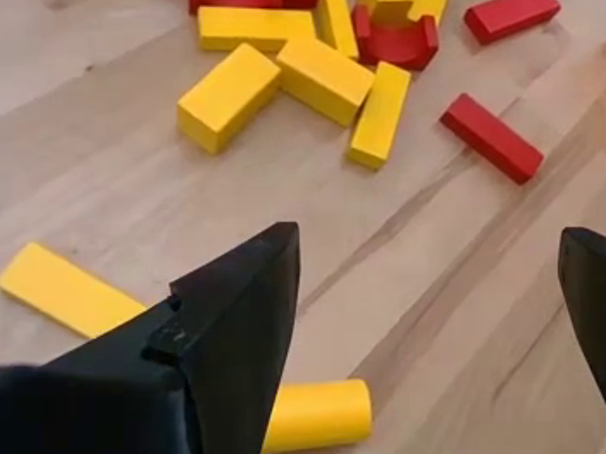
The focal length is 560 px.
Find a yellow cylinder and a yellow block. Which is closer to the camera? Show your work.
Yellow cylinder: pixel (321, 410), depth: about 27.0 cm
Yellow block: pixel (231, 93), depth: about 32.7 cm
Comparison: 27.0 < 32.7
Answer: yellow cylinder
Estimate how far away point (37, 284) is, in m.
0.27
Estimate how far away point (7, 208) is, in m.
0.29
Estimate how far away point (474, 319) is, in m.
0.34
